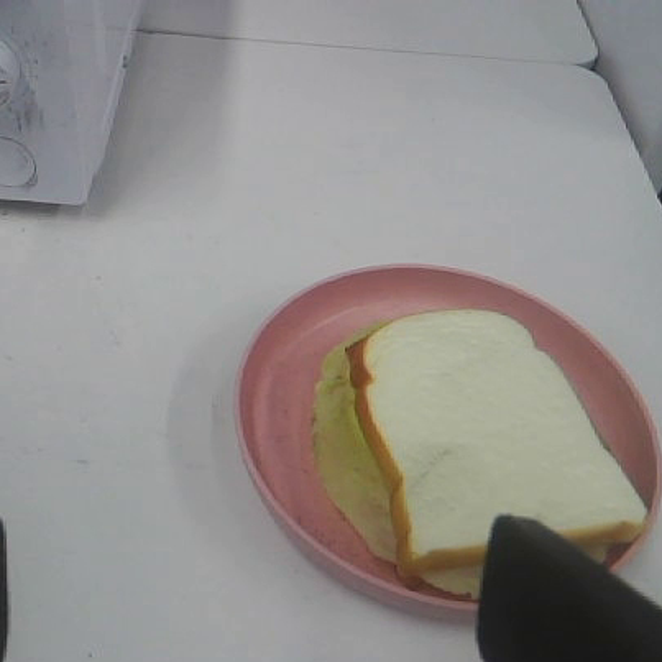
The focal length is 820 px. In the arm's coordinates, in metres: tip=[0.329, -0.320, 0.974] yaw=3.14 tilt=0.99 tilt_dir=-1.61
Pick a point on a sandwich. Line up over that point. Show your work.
Sandwich: pixel (482, 431)
Going straight down, the gripper lands: below the picture
Error right in the picture: about 0.124 m
Error up in the picture: about 0.148 m
Picture right, in the arm's axes = (cos(yaw), sin(yaw)) = (cos(3.14), sin(3.14)) = (-1.000, 0.002)
Picture up, in the arm's axes = (-sin(yaw), cos(yaw)) = (-0.002, -1.000)
Move = error right * picture right + error up * picture up = 0.124 * (-1.000, 0.002) + 0.148 * (-0.002, -1.000) = (-0.124, -0.148) m
New position = tip + move = (0.329, -0.320) + (-0.124, -0.148) = (0.205, -0.468) m
Distance to move = sqrt((-0.124)^2 + (-0.148)^2) = 0.193 m
Already lined up (within 0.02 m)? 0.193 >= 0.02, so no
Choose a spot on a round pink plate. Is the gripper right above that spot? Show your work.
Round pink plate: pixel (280, 386)
Going straight down, the gripper lands: below the picture
Error right in the picture: about 0.038 m
Error up in the picture: about 0.202 m
Picture right, in the arm's axes = (cos(yaw), sin(yaw)) = (cos(3.14), sin(3.14)) = (-1.000, 0.002)
Picture up, in the arm's axes = (-sin(yaw), cos(yaw)) = (-0.002, -1.000)
Move = error right * picture right + error up * picture up = 0.038 * (-1.000, 0.002) + 0.202 * (-0.002, -1.000) = (-0.038, -0.202) m
New position = tip + move = (0.329, -0.320) + (-0.038, -0.202) = (0.291, -0.522) m
Distance to move = sqrt((-0.038)^2 + (-0.202)^2) = 0.206 m
Lined up (within 0.02 m)? 0.206 >= 0.02, so no
